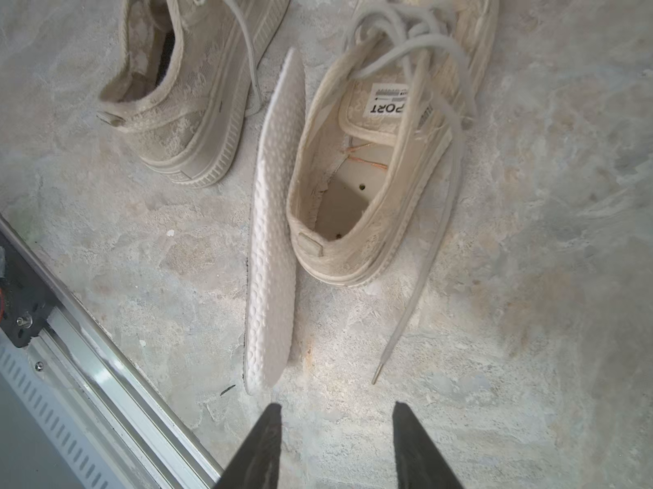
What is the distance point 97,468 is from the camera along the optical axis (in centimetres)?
28.3

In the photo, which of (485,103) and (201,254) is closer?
(485,103)

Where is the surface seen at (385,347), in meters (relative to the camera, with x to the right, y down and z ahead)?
(0.049, 0.079, 0.219)

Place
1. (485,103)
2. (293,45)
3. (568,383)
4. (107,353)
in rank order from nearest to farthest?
(568,383)
(485,103)
(293,45)
(107,353)

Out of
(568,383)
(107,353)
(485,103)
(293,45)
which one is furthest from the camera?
(107,353)

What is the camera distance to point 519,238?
0.660 ft

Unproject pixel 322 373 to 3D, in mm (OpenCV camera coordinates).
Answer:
(-3, 104, 231)

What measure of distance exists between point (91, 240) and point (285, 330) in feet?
0.828

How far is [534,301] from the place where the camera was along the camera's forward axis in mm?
195

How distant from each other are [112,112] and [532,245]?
0.309 meters

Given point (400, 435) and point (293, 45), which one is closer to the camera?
point (400, 435)

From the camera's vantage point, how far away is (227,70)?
0.769 feet

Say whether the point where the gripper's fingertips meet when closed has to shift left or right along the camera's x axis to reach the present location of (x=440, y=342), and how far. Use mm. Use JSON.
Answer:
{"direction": "right", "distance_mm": 86}

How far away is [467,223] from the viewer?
212 mm

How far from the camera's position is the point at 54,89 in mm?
347

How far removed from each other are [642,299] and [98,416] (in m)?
0.487

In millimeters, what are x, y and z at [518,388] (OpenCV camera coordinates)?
(141, 99, 192)

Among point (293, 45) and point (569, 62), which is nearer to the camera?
point (569, 62)

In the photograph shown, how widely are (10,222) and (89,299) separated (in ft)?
0.512

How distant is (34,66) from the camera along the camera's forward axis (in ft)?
1.179

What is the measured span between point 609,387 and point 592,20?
0.245 m

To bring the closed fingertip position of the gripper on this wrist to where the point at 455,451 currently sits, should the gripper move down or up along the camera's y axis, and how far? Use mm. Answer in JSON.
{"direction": "down", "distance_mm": 92}

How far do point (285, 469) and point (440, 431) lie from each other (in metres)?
0.137

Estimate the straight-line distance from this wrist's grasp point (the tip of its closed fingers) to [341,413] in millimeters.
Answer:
153

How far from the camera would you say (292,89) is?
0.576 feet

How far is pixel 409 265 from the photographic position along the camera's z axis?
22.0 centimetres

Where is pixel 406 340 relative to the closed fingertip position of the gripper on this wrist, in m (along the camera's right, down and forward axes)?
(0.061, 0.017, 0.123)
